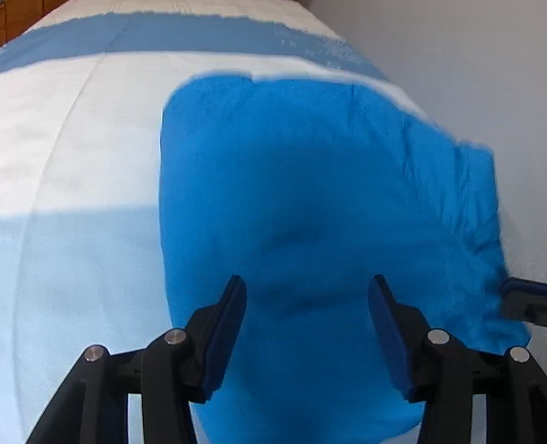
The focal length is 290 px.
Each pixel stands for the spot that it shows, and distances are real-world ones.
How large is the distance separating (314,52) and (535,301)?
0.616 metres

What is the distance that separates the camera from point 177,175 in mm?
173

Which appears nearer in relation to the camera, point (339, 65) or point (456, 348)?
point (456, 348)

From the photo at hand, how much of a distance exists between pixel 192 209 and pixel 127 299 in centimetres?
8.3

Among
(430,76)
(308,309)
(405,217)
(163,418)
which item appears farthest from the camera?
(430,76)

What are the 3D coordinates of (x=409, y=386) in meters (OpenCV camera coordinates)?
(0.033, 0.043, 0.059)

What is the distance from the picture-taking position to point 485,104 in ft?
2.600

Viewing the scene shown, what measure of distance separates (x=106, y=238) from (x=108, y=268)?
0.085 feet

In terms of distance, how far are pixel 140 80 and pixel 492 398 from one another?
44.2 cm

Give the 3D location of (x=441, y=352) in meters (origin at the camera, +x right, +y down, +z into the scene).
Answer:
(0.045, 0.036, 0.063)

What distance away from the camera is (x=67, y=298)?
16.0 centimetres

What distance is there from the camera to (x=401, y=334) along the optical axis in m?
0.075

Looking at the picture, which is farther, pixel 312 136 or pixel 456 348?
pixel 312 136

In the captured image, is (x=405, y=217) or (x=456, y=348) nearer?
(x=456, y=348)

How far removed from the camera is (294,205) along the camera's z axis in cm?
15.0

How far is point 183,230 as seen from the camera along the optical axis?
0.155 meters

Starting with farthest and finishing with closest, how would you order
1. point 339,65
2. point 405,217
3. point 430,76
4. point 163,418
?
point 430,76 > point 339,65 > point 405,217 > point 163,418

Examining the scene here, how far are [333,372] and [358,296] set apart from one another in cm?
3.9

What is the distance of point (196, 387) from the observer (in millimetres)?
64

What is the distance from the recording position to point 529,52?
556 mm

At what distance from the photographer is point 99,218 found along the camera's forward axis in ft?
0.665

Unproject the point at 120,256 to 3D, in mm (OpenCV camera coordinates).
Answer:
(-114, 25, 191)

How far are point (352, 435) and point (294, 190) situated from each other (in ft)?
0.415
